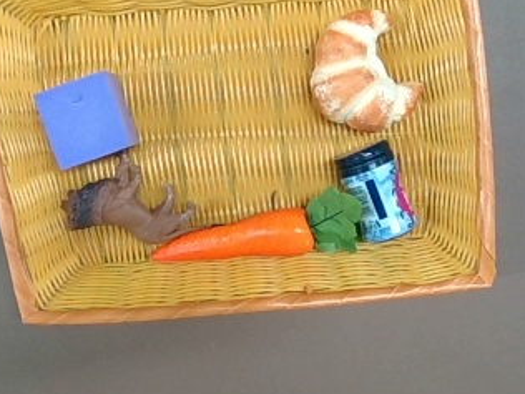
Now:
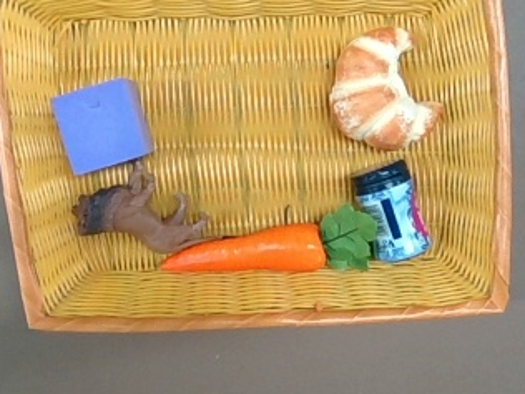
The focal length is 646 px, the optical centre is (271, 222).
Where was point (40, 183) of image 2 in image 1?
[28, 180]
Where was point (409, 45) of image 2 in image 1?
[386, 27]
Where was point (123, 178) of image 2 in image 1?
[110, 171]
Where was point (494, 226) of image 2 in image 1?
[478, 203]
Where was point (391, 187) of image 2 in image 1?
[374, 167]
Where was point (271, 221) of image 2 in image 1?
[259, 208]
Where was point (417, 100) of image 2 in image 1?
[397, 81]
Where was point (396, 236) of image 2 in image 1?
[381, 216]
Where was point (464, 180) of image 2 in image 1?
[447, 158]
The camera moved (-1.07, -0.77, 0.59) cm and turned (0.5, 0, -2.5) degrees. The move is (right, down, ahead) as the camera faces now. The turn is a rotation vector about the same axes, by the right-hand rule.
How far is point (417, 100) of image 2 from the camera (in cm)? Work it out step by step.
Same point in image 1: (397, 81)
Lens distortion: small
Corrected for the turn = (397, 81) rotated by (-0.5, 0, 2.5) degrees = (403, 93)
Disparity in x = 403 - 417 = -14 px
Pixels from centre = 403 - 271 = 132 px
Depth = (focal length * move right - pixels from centre * move ahead) / disparity = (646 * (-1.07) - 132 * 0.59) / (-14) = (-691.22 - 77.88) / (-14) = -769.1 / (-14) = 54.9 cm
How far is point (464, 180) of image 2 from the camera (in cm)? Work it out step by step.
Same point in image 1: (447, 158)
Lens distortion: small
Corrected for the turn = (447, 158) rotated by (-0.5, 0, 2.5) degrees = (449, 171)
Disparity in x = 449 - 464 = -15 px
Pixels from centre = 449 - 271 = 178 px
Depth = (focal length * move right - pixels from centre * move ahead) / disparity = (646 * (-1.07) - 178 * 0.59) / (-15) = (-691.22 - 105.02) / (-15) = -796.24 / (-15) = 53.1 cm
